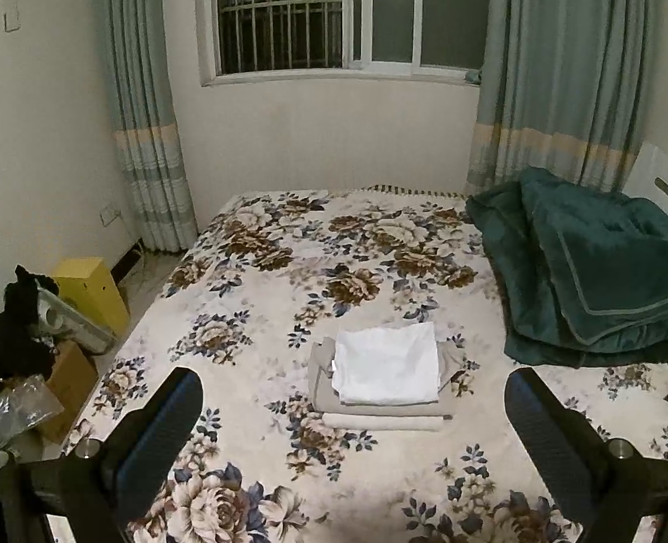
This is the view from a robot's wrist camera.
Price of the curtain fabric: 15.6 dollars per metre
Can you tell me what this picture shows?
Two dark gripper fingers reach over a flower-patterned bed holding a small stack of folded cloth and a dark green blanket, with curtains and a window behind.
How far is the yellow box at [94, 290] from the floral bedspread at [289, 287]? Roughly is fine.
About 92 centimeters.
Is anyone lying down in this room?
No, nobody is.
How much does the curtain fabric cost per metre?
The curtain fabric costs 15.6 dollars per metre.
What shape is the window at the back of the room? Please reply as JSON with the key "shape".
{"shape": "rectangular"}
